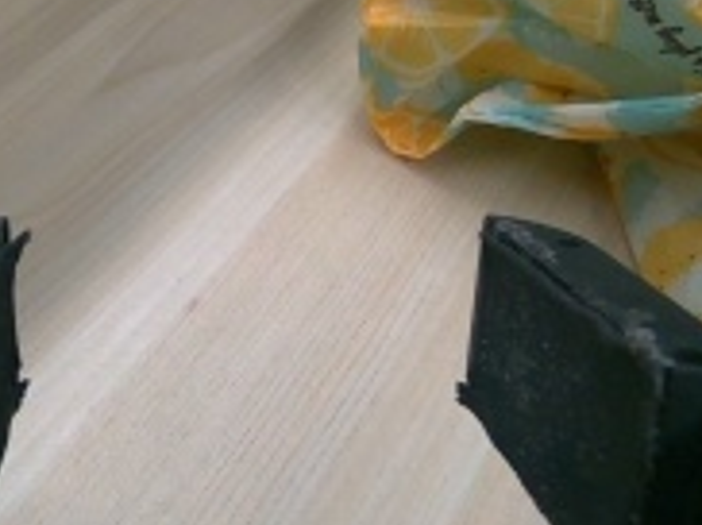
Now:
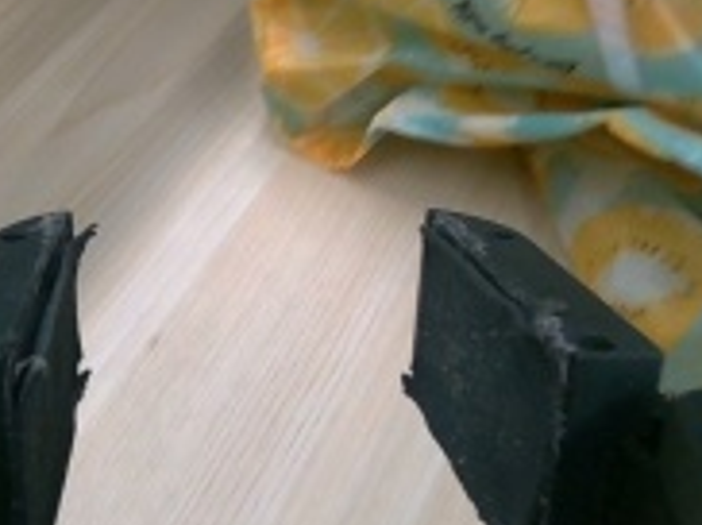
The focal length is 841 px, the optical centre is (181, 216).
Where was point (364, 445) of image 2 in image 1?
[406, 429]
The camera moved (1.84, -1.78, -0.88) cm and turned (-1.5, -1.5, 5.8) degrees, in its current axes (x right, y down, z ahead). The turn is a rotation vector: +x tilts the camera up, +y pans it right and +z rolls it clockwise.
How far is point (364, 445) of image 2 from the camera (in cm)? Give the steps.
Same point in image 1: (406, 429)
Lens distortion: small
With the camera's turn undone = (406, 429) rotated by (1.5, 1.5, -5.8) degrees = (448, 382)
Shift in x = 448 - 364 = 84 px
Pixels from centre = 448 - 181 = 267 px
Depth = (focal length * move right - pixels from centre * move ahead) / shift = (841 * 1.84 - 267 * (-0.88)) / 84 = (1547.44 - (-234.96)) / 84 = 1782.4 / 84 = 21.2 cm
